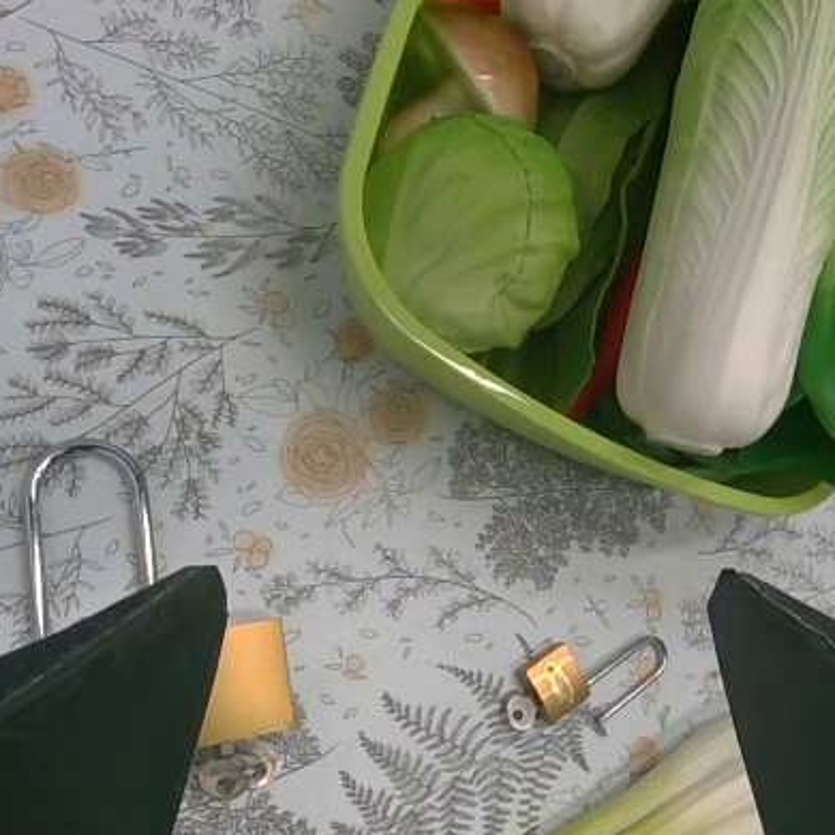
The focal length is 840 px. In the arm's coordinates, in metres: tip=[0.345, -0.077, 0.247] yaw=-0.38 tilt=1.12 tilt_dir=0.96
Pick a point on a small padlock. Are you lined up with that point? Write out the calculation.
Small padlock: pixel (557, 681)
Where the gripper would land if it went straight down: (242, 620)
Offset right in the image ~ 0.149 m
Offset up in the image ~ -0.026 m
Image right, in the arm's axes = (cos(yaw), sin(yaw)) = (cos(-0.38), sin(-0.38)) = (0.929, -0.371)
Image up, in the arm's axes = (-sin(yaw), cos(yaw)) = (0.371, 0.929)
Move = offset right * image right + offset up * image up = 0.149 * (0.929, -0.371) + (-0.026) * (0.371, 0.929) = (0.129, -0.079) m
Target = tip + move = (0.345, -0.077) + (0.129, -0.079) = (0.474, -0.156) m
Length of the move = sqrt(0.129**2 + (-0.079)**2) = 0.151 m
Lined up (within 0.02 m)? 0.151 >= 0.02, so no
